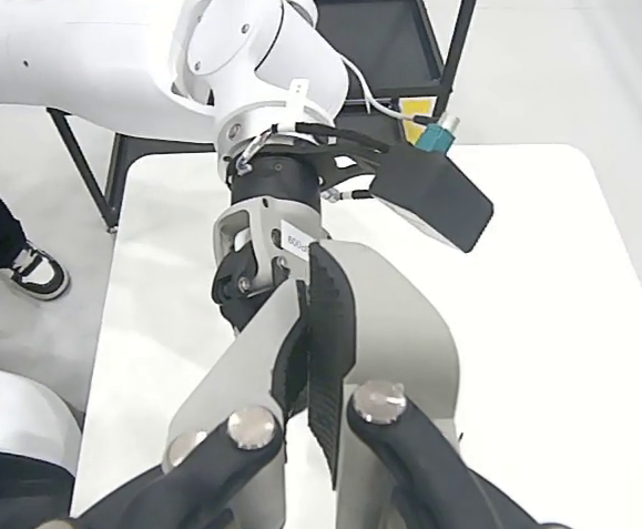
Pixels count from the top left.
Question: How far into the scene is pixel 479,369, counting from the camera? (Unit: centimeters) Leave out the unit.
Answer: 53.3

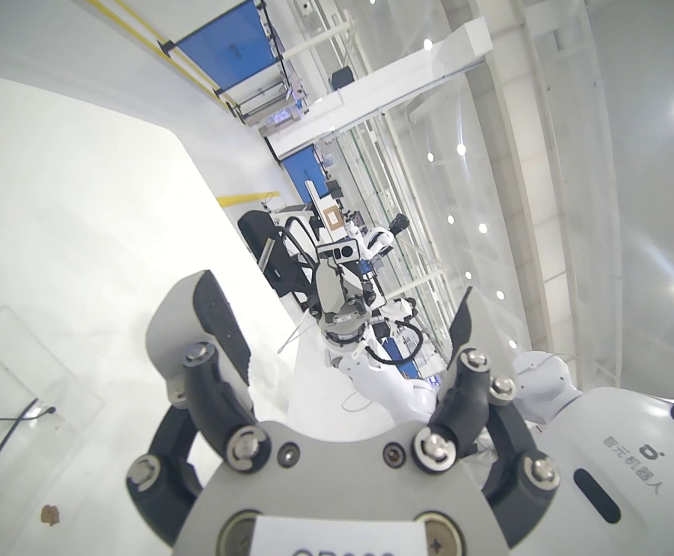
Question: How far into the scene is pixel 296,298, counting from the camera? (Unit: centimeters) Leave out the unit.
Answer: 292.7

